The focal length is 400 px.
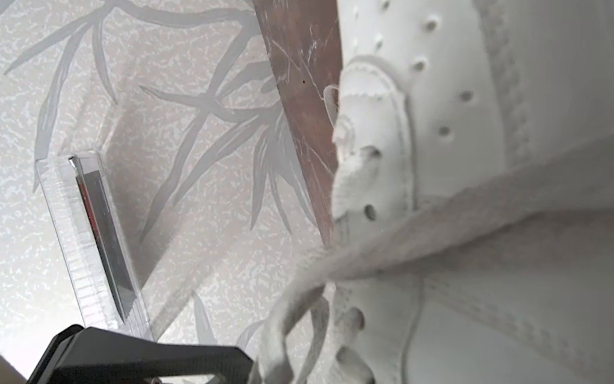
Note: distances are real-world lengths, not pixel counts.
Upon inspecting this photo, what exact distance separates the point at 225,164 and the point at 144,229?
0.590ft

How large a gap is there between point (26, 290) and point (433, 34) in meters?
0.81

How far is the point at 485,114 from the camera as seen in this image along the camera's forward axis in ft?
0.25

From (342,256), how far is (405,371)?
26 millimetres

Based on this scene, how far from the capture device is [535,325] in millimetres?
83

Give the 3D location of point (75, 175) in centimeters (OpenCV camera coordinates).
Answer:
(-33.9, -2.3, 56.1)

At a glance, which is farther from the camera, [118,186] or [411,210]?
[118,186]

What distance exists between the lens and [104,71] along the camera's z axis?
657 millimetres

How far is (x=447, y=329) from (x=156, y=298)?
718 mm

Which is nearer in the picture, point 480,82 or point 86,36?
point 480,82

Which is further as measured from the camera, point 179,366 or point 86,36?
point 86,36

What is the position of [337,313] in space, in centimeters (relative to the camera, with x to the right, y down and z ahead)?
(0.7, 2.8, 10.6)

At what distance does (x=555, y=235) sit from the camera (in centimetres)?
7.9

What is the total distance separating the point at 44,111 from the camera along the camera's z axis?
0.65 meters

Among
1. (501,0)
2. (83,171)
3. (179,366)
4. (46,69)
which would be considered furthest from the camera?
(46,69)

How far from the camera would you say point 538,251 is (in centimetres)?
8.0

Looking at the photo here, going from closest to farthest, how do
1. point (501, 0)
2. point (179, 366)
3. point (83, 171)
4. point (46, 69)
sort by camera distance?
point (501, 0) < point (179, 366) < point (83, 171) < point (46, 69)

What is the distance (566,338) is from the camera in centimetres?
8.3

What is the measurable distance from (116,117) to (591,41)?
0.71m

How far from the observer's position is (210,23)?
67.8 centimetres

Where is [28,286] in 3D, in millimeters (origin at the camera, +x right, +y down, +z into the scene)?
(-490, 154, 675)

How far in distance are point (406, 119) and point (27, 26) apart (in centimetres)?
77.1

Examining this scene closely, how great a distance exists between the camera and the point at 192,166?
0.70 metres
